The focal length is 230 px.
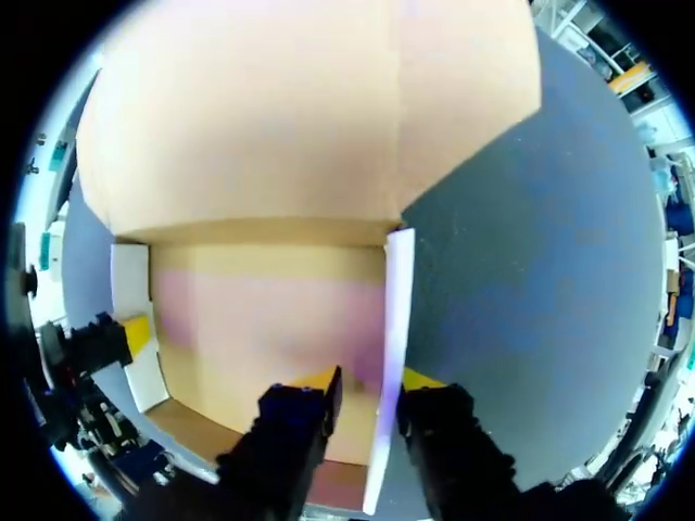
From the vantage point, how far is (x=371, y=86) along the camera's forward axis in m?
0.110

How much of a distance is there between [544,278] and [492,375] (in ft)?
0.235

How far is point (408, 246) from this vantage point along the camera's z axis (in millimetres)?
75

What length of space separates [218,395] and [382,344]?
0.125 m

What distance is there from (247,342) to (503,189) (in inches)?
7.14

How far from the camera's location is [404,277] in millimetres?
75

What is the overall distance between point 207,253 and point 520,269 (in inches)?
7.62

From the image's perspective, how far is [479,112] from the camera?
0.357ft

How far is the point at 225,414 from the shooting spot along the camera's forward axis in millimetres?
125

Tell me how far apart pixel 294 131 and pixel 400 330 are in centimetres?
12.6

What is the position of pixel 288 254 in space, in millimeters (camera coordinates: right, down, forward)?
(-40, -13, 117)

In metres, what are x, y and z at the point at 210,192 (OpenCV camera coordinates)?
(-0.100, -0.056, 0.116)

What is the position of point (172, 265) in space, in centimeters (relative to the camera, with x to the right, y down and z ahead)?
(-13.6, -1.0, 12.0)

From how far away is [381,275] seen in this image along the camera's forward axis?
116 mm

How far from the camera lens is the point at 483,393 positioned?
0.120m

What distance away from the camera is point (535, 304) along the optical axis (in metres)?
0.115

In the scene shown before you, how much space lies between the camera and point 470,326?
0.386 ft

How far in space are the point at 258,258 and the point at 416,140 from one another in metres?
0.113
